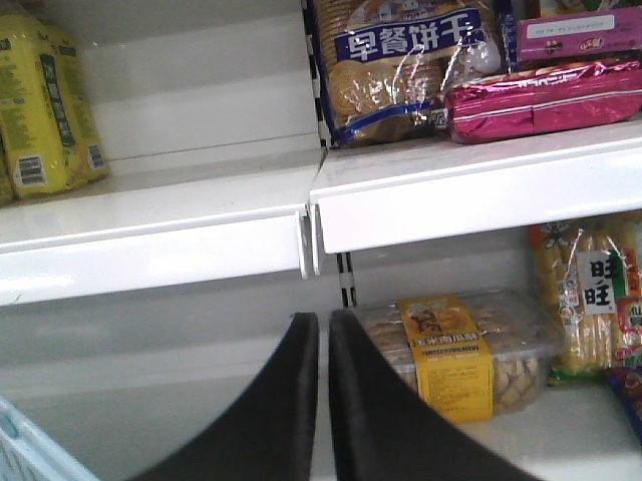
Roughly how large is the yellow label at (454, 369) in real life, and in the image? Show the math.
Actual size ≈ 14.4 cm
Edge pixels: (437, 297), (466, 420)
Apparent size = √((466 - 437)² + (420 - 297)²) = 126 px
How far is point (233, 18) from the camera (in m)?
0.565
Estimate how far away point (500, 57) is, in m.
0.458
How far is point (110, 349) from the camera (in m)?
0.680
